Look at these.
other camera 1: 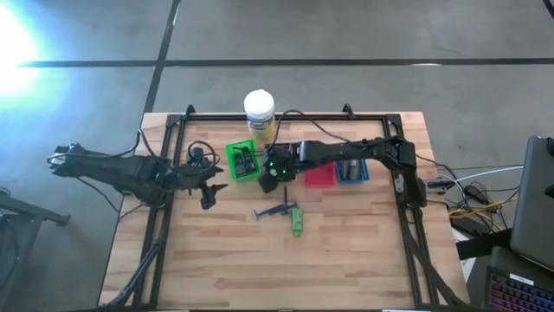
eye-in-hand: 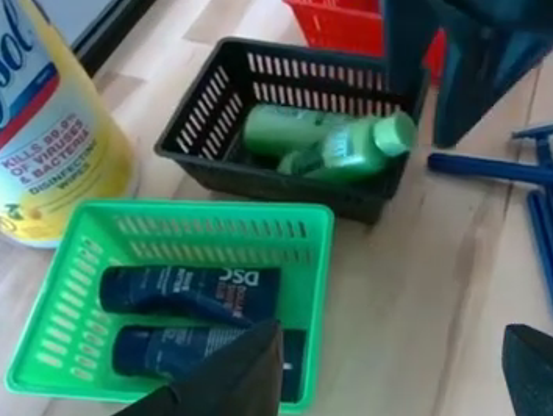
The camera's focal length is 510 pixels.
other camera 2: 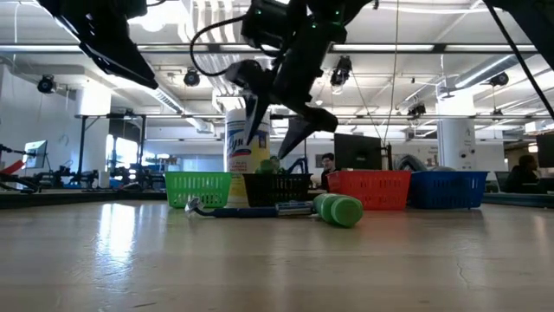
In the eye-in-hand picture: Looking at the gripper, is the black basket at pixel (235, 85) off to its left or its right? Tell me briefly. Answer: Hmm, left.
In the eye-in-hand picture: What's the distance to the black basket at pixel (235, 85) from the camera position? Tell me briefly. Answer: 37.7 centimeters.
